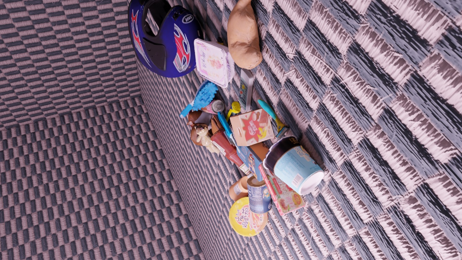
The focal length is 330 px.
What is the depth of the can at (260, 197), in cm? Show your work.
Edges: (254, 176), (258, 213)
Real size ≈ 12.5 cm
Apparent size = √((258 - 254)² + (213 - 176)²) = 37 px
Distance = focal length · real size / apparent size = 330 · 12.5 / 37 = 111.5 cm
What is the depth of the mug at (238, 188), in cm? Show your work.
Edges: (246, 176), (233, 201)
Real size ≈ 10.8 cm
Apparent size = √((246 - 233)² + (201 - 176)²) = 28 px
Distance = focal length · real size / apparent size = 330 · 10.8 / 28 = 127.3 cm
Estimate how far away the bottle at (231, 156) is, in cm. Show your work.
Edges: (216, 131), (248, 177)
Real size ≈ 20.1 cm
Apparent size = √((248 - 216)² + (177 - 131)²) = 56 px
Distance = focal length · real size / apparent size = 330 · 20.1 / 56 = 118.4 cm
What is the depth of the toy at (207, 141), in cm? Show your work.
Edges: (198, 126), (212, 153)
Real size ≈ 12.6 cm
Apparent size = √((212 - 198)² + (153 - 126)²) = 30 px
Distance = focal length · real size / apparent size = 330 · 12.6 / 30 = 138.6 cm
